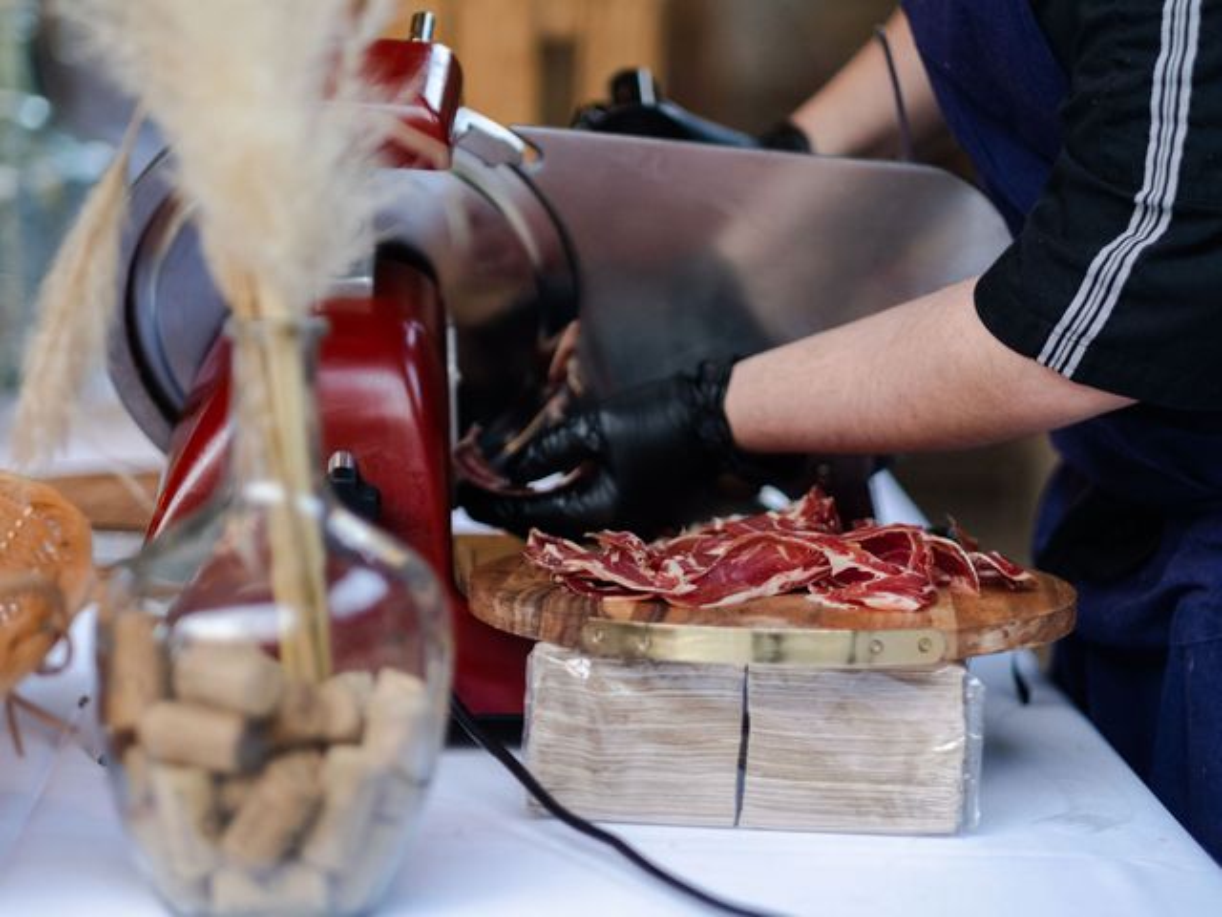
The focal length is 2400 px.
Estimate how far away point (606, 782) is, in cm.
115.2
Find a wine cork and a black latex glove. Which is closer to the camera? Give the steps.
Wine cork: pixel (344, 809), depth ~ 96.7 cm
Black latex glove: pixel (629, 463), depth ~ 136.3 cm
Depths: 96.7 < 136.3
Closer: wine cork
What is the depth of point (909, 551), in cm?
121.2
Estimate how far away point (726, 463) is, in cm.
139.1
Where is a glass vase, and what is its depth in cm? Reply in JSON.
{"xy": [275, 675], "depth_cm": 95.8}
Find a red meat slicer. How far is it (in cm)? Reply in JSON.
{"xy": [522, 285], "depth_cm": 147.5}
